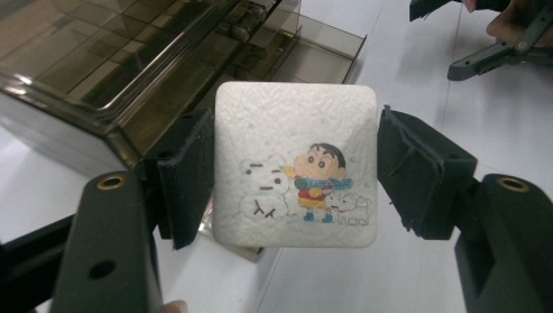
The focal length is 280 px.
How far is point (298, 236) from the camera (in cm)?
8.9
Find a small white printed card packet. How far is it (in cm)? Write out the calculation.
Location: (294, 192)
Opposite edges: (294, 245), (297, 83)
Apparent span = √((297 - 294)² + (245 - 83)²) = 162 px
Actual span ≈ 5.2 cm
Depth = focal length × actual span / apparent span = 280 × 5.2 / 162 = 9.0 cm
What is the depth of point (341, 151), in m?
0.091
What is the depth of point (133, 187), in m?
0.068
